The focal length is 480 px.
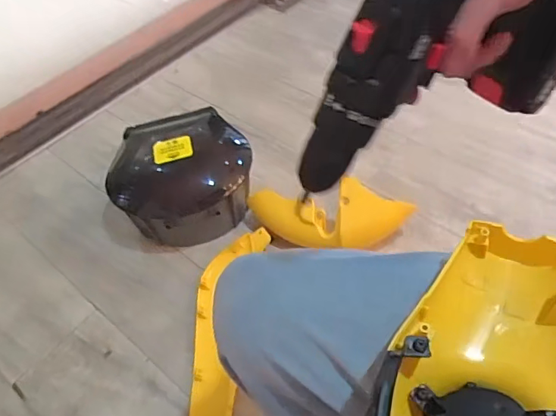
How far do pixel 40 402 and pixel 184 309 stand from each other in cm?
29.0

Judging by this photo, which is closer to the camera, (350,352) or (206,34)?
(350,352)

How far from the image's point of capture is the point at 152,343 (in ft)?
2.96

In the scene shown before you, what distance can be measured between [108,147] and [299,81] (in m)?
0.56

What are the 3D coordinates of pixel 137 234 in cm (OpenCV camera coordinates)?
(-31.6, 6.0, 107.9)

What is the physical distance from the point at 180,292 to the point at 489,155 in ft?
2.55

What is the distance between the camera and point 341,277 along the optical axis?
0.39 meters

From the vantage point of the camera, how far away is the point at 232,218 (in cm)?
99.8

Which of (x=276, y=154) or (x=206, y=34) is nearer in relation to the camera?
(x=276, y=154)

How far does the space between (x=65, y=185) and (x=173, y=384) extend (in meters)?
0.60

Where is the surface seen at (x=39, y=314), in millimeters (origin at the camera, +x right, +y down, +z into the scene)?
(-471, 211, 944)

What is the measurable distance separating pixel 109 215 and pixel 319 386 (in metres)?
0.86

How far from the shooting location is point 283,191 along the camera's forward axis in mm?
1137

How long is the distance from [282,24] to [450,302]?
133.9cm

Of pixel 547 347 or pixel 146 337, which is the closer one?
pixel 547 347

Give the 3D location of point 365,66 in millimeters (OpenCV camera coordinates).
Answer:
(54, -87, 294)

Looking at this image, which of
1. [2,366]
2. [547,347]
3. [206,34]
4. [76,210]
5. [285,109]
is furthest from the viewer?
[206,34]

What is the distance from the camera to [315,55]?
4.700 ft

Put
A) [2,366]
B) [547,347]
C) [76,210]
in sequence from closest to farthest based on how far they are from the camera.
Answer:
[547,347], [2,366], [76,210]

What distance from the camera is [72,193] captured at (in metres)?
1.16

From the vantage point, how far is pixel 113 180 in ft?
3.37

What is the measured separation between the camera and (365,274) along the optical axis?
1.279 feet

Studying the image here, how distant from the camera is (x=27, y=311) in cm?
94.6
